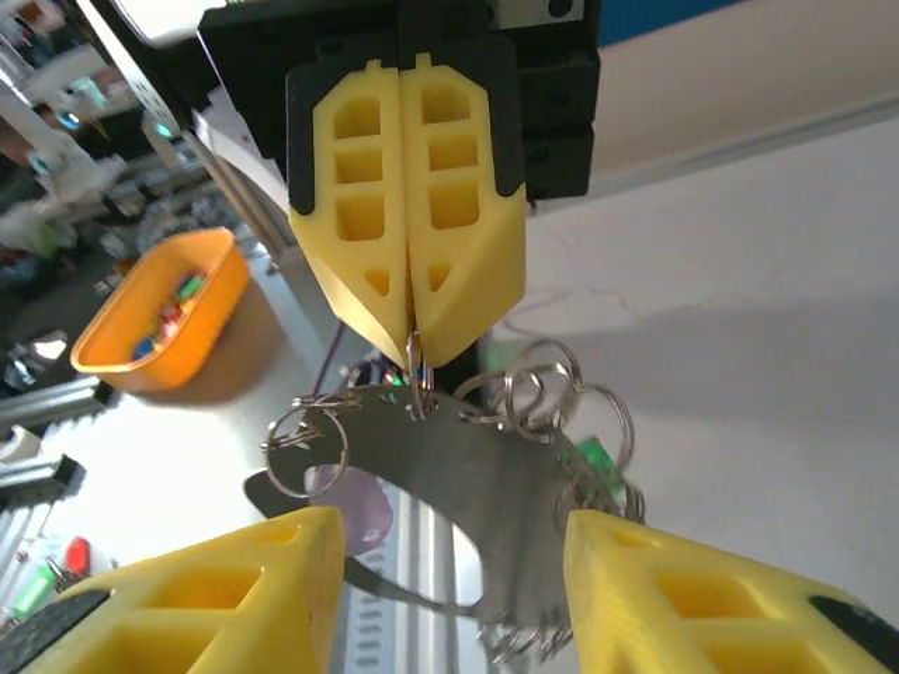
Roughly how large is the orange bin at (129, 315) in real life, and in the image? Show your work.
Physical span ≈ 24.7 cm
Edges: (114, 386), (230, 233)
Span in the image = √((230 - 114)² + (386 - 233)²) = 192 px
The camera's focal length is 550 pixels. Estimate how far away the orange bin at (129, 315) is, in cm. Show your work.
Distance from the camera = focal length × physical span / span in the image = 550 × 24.7 / 192 = 70.8 cm
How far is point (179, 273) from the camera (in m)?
0.812
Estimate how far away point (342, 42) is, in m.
0.132
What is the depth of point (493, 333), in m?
0.573
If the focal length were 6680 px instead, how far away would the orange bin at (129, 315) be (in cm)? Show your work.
Distance from the camera = focal length × physical span / span in the image = 6680 × 24.7 / 192 = 859.4 cm
